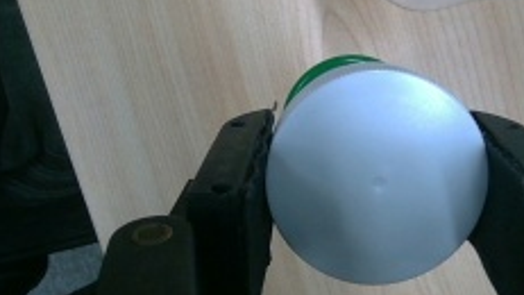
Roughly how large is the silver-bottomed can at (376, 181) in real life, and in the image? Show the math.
Actual span ~ 4.0 cm
Opposite edges: (376, 62), (376, 284)
Span in pixels = 284 - 62 = 222 px
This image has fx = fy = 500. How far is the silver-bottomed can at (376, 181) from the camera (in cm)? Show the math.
Distance from the camera = focal length * actual span / span in pixels = 500 * 4.0 / 222 = 9.0 cm
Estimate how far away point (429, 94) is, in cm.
8.7
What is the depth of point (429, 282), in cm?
24.8
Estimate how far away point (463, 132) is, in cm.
8.8
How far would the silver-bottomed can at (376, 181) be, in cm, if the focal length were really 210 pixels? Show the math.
Distance from the camera = focal length * actual span / span in pixels = 210 * 4.0 / 222 = 3.8 cm
